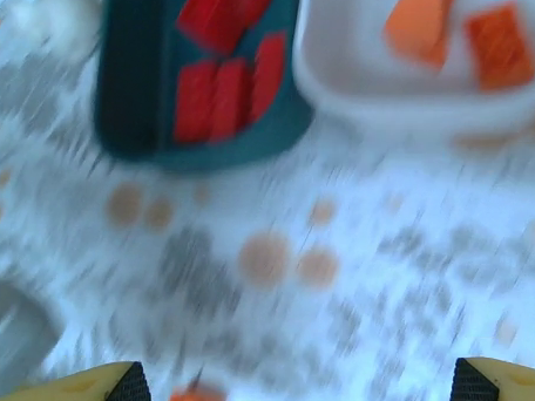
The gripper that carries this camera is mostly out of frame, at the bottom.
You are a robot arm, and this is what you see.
What lateral offset separates the small orange plastic lego brick at x=499, y=43 from the gripper's fingertips? Estimate: 12.3 centimetres to the right.
How far ahead of the fingertips, along the approach axis, is the small orange plastic lego brick at x=499, y=43? 21.9 centimetres along the approach axis.
